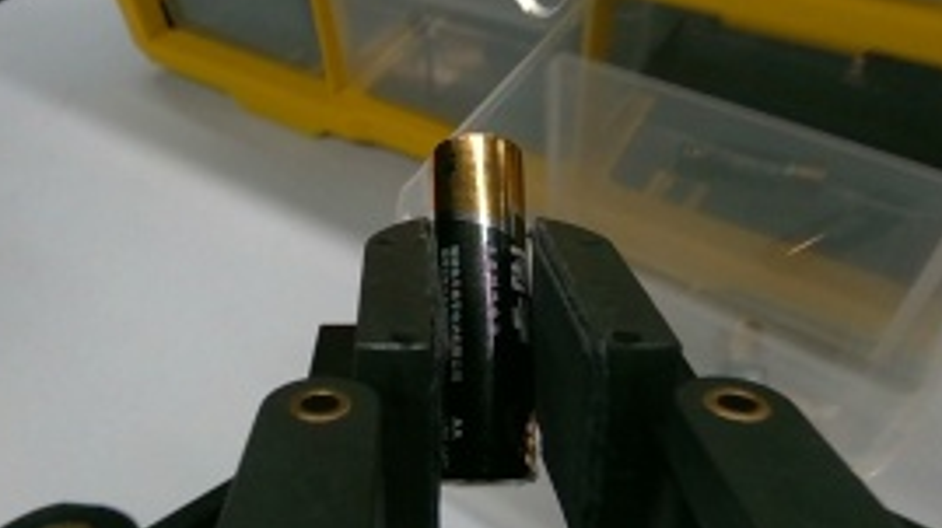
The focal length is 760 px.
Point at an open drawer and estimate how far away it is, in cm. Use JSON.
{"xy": [740, 222], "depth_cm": 23.0}
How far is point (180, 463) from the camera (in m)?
0.26
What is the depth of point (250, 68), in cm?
37.0
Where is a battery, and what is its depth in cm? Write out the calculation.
Location: (481, 326)
Opposite edges: (476, 134), (490, 480)
Size in the image = sqrt((490 - 476)^2 + (480 - 134)^2) = 346 px
True size: about 4.2 cm
Depth = focal length * true size / size in the image = 760 * 4.2 / 346 = 9.2 cm
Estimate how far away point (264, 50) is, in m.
0.37
